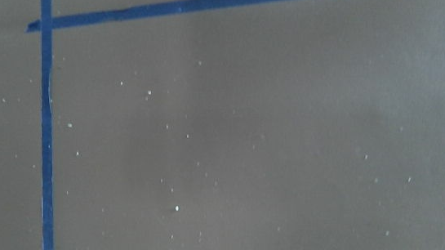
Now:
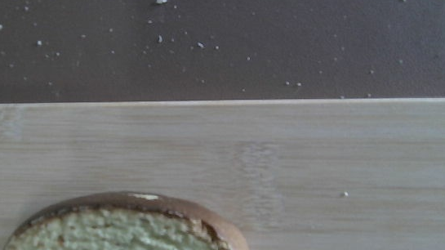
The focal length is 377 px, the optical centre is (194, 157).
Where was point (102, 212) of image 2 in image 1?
out of view
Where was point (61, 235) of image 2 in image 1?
out of view
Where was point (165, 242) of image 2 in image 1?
out of view
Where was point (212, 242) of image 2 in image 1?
out of view
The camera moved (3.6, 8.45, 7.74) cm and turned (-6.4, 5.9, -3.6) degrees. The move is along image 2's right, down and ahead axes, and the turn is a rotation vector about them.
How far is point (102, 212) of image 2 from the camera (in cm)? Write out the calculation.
In image 1: out of view, so can't triangulate
Estimated depth ≈ 14.6 cm
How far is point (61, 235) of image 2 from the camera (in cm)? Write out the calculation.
In image 1: out of view, so can't triangulate
Estimated depth ≈ 14.7 cm
